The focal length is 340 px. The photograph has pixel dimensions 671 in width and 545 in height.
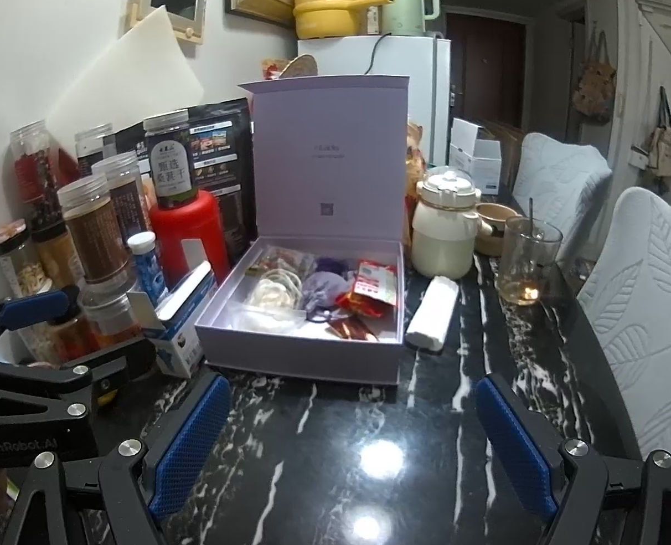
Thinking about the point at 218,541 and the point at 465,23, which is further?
the point at 465,23

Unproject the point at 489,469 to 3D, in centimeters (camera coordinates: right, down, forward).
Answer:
(13.4, 17.4, 24.2)

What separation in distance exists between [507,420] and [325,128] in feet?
1.446

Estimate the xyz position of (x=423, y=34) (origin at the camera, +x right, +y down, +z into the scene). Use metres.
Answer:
(0.280, -0.795, 0.903)

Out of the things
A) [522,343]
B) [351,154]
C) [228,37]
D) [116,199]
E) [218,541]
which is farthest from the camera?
[228,37]

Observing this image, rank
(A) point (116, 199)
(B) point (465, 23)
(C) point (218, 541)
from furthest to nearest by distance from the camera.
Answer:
1. (B) point (465, 23)
2. (A) point (116, 199)
3. (C) point (218, 541)

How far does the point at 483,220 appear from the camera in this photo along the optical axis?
1.732ft

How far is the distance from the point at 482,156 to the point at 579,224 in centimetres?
36.8

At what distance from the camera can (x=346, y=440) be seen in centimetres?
28.5

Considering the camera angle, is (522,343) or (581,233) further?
(581,233)

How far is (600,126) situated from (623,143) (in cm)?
35.0

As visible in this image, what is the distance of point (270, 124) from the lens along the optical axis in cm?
45.7

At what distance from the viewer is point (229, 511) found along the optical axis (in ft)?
0.726

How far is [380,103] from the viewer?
421 millimetres

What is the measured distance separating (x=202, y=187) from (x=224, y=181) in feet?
0.114

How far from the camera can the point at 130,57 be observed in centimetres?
42.6

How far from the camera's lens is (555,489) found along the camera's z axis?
0.193 feet

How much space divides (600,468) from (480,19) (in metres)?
4.201

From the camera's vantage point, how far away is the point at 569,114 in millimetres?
2277

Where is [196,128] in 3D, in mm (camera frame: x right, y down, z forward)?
(-211, -217, 453)

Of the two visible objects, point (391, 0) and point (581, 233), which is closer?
point (581, 233)

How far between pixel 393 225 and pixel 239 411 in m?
0.325

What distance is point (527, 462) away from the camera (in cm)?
7.2
